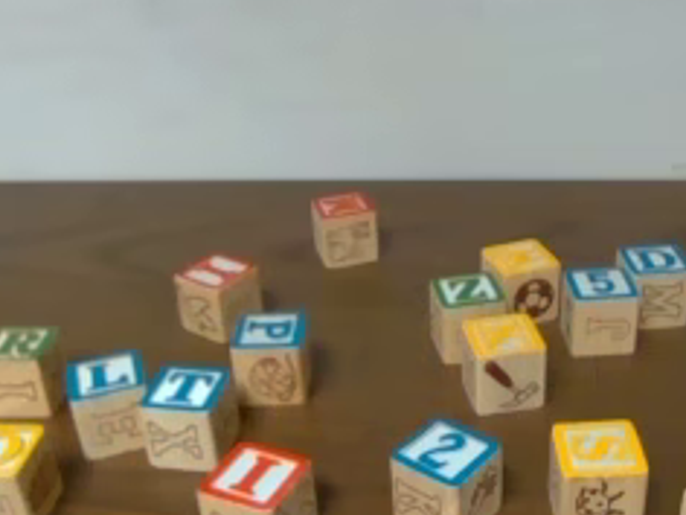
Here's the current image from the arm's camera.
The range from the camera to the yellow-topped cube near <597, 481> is 31 cm.
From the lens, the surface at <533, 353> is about 38 cm away.
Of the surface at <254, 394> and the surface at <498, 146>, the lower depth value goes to the surface at <254, 394>.
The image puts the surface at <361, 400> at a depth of 41 cm.
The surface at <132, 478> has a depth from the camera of 38 cm.
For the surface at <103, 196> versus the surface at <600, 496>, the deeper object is the surface at <103, 196>.
